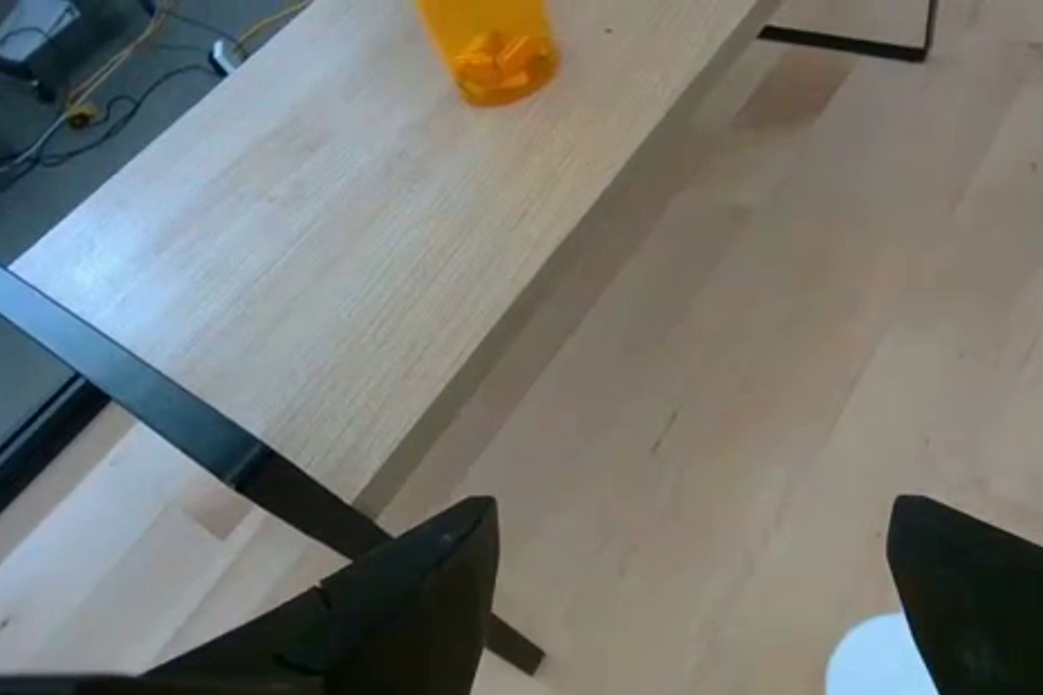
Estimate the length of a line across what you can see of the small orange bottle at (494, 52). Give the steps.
Real size ~ 3.7 cm
Opposite edges: (442, 52), (555, 52)
Apparent size = 555 - 442 = 113 px
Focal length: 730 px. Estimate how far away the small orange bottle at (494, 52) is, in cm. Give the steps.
Distance from the camera = focal length * real size / apparent size = 730 * 3.7 / 113 = 23.9 cm
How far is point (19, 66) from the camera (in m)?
2.11
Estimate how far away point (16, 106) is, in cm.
217.0
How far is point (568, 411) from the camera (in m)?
0.35
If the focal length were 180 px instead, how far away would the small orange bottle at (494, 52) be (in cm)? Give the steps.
Distance from the camera = focal length * real size / apparent size = 180 * 3.7 / 113 = 5.9 cm
